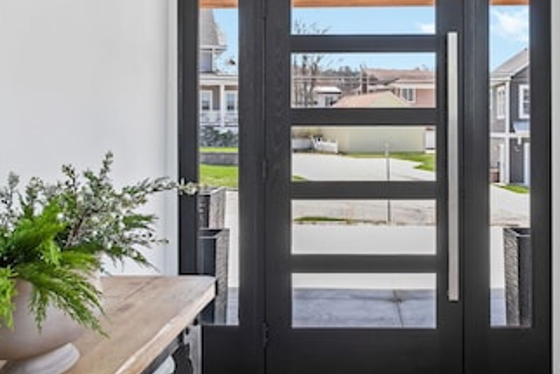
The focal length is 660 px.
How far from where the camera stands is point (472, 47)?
301cm

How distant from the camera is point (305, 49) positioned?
312cm

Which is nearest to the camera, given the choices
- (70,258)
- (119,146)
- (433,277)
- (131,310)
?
(70,258)

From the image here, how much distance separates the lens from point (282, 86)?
123 inches

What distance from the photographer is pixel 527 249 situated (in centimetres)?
304

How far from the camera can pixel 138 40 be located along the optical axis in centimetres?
278

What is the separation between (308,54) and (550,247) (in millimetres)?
1463

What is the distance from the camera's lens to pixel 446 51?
302 centimetres

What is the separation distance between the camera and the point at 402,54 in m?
3.06

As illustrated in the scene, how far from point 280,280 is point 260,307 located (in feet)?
0.52

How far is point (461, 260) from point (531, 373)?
63 cm

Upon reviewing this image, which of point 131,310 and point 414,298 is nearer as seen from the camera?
point 131,310

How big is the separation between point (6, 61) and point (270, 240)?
5.35 ft

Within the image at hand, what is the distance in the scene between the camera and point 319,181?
3.14 metres

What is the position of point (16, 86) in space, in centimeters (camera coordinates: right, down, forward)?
(-70, -27, 186)

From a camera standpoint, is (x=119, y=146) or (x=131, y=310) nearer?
(x=131, y=310)

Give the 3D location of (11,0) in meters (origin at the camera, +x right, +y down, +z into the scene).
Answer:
(-0.70, -0.49, 1.82)

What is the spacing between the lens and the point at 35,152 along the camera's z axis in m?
1.97

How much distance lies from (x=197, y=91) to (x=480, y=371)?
1.89 metres

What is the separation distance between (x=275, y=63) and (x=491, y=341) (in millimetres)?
1670

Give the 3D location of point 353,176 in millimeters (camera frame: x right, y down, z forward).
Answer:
(356, -50, 3126)

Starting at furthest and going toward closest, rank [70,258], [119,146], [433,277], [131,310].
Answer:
[433,277], [119,146], [131,310], [70,258]

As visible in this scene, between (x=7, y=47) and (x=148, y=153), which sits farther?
(x=148, y=153)
